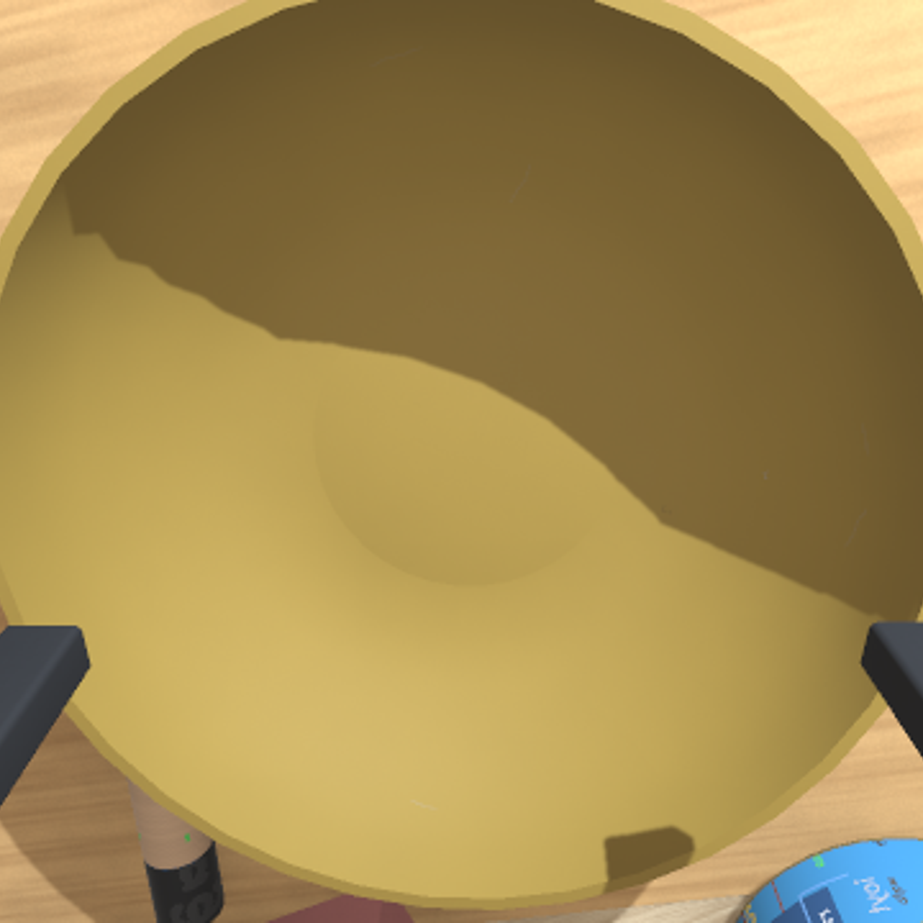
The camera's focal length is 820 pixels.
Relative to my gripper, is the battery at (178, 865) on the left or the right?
left
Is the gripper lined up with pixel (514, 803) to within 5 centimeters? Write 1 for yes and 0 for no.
0
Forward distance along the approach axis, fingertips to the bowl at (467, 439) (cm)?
8.0 centimeters
